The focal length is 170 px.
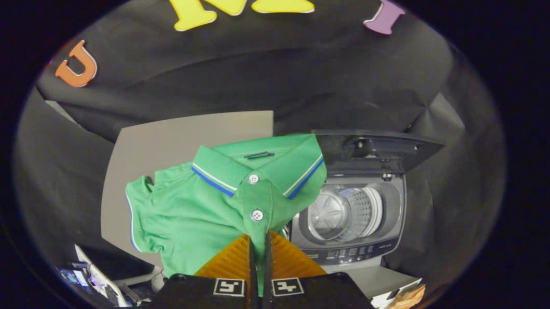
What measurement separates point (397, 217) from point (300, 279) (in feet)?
1.822

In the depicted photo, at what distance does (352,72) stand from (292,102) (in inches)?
12.65

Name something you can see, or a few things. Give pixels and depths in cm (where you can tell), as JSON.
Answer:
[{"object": "washing machine", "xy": [356, 223], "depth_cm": 44.4}, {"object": "green polo shirt", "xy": [195, 213]}]

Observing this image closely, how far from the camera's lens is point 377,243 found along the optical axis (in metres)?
0.380

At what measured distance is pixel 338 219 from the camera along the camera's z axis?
45.0 centimetres

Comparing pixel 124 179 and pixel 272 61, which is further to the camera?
pixel 272 61

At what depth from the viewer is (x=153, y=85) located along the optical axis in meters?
0.453

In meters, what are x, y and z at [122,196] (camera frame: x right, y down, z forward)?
(-0.271, 0.079, 0.191)

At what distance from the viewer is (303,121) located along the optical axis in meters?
0.881

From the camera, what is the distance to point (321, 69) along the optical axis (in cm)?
52.6

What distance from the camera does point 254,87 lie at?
1.956 ft

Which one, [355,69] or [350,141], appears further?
[355,69]

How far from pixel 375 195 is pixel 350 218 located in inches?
5.05

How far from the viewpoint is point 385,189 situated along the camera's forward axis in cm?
46.5

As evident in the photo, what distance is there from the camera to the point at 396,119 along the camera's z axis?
67.4cm

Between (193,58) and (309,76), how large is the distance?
418 mm

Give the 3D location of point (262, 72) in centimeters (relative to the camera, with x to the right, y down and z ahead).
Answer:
(-3.9, -33.5, 52.3)

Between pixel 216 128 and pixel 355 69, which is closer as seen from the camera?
pixel 216 128
